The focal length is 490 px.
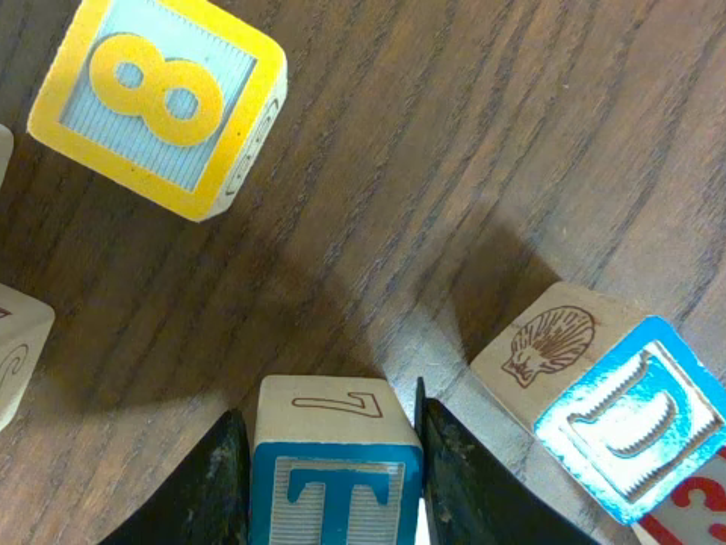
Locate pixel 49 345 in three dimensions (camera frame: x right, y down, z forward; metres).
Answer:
(-0.070, 0.016, 0.103)

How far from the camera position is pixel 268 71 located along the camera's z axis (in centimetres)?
7.3

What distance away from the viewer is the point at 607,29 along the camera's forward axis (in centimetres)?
11.1

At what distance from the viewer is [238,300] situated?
10.8 cm

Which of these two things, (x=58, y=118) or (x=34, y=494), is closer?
(x=58, y=118)

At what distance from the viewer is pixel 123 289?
0.104 metres

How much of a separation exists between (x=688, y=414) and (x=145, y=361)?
0.357 ft

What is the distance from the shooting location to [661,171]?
11.8 cm

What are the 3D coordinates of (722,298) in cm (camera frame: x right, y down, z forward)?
(8.6, 0.6, 12.6)

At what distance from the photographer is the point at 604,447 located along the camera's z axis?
92mm

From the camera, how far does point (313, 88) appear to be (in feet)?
0.339

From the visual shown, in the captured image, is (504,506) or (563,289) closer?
(504,506)

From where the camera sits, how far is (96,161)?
7.1 cm

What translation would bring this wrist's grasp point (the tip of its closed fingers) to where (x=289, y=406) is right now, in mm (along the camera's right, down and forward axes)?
(-6, -8, 0)

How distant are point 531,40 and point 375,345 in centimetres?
7.5

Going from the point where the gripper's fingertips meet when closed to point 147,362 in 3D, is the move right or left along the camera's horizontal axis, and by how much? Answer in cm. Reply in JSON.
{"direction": "left", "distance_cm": 4.0}

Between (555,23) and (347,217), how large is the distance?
0.061m

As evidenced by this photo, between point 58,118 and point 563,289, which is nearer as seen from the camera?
point 58,118

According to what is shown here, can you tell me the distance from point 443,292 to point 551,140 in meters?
0.042

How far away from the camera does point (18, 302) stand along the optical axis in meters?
0.095

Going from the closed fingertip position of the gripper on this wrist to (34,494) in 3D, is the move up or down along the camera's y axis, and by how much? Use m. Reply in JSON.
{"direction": "down", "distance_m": 0.018}

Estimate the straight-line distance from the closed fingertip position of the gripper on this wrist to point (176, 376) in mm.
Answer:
38

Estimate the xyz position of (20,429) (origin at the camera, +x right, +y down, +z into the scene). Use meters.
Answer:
(-0.079, 0.036, 0.105)

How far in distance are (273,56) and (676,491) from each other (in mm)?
132

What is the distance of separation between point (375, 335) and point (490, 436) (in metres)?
0.039
